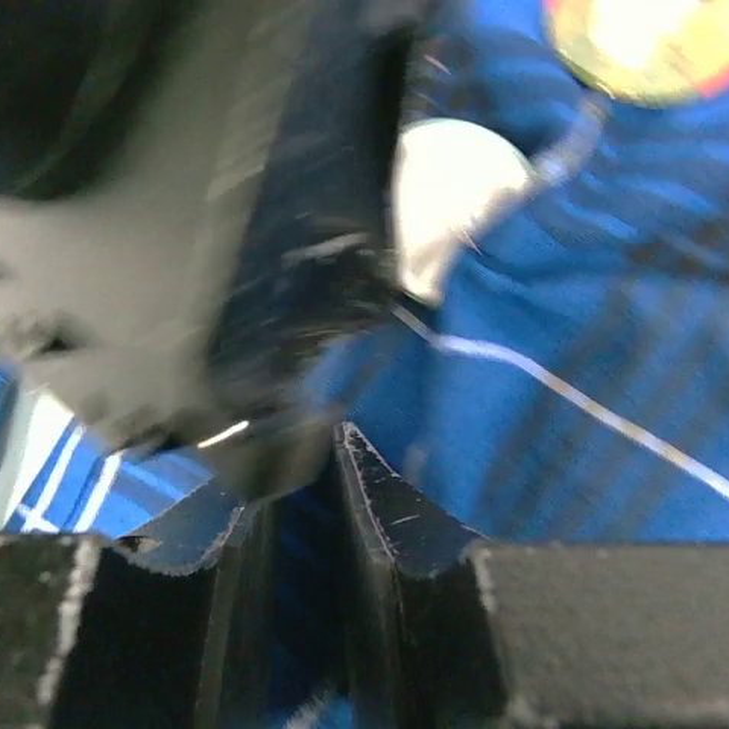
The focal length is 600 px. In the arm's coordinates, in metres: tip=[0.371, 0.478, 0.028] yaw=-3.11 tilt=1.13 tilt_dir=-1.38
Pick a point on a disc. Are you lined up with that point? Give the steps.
Disc: at (644, 52)
Spot straight below the gripper: (307, 436)
Gap right in the picture ≈ 0.086 m
Gap up in the picture ≈ 0.089 m
Picture right, in the arm's axes = (cos(yaw), sin(yaw)) = (cos(-3.11), sin(-3.11)) = (-1.000, -0.032)
Picture up, in the arm's axes = (-sin(yaw), cos(yaw)) = (0.032, -1.000)
Move = gap right × picture right + gap up × picture up = 0.086 × (-1.000, -0.032) + 0.089 × (0.032, -1.000) = (-0.083, -0.092) m
New position = tip + move = (0.371, 0.478) + (-0.083, -0.092) = (0.288, 0.386) m
Length of the move = √((-0.083)² + (-0.092)²) = 0.124 m
Lined up (within 0.02 m)? 0.124 ≥ 0.02, so no
